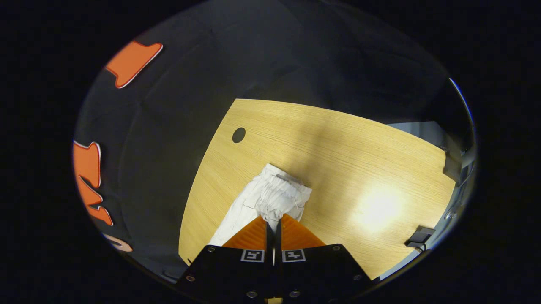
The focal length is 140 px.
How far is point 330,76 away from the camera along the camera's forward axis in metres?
0.48

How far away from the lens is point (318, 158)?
255 mm

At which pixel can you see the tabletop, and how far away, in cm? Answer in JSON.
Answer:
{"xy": [359, 160], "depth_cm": 21.3}

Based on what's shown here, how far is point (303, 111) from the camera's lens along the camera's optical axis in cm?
30.8

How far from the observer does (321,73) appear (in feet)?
1.54

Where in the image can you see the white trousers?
[270,194]

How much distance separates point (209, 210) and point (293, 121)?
37.9 centimetres

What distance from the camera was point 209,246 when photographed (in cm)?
6.4

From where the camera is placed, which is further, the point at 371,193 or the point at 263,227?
the point at 371,193

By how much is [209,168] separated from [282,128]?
271 mm

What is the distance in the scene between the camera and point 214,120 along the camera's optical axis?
1.478ft

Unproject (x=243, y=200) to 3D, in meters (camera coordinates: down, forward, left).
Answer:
(0.117, 0.291, 0.063)

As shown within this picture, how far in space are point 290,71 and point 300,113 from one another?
0.31 meters

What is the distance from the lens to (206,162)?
43.1 cm

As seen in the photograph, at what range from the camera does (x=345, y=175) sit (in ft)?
0.72

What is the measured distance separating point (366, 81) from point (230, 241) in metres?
0.77

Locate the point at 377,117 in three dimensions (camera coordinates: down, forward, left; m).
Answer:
(-0.237, 0.543, -0.580)

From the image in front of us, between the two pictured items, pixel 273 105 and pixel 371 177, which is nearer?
pixel 371 177

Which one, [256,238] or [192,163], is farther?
[192,163]
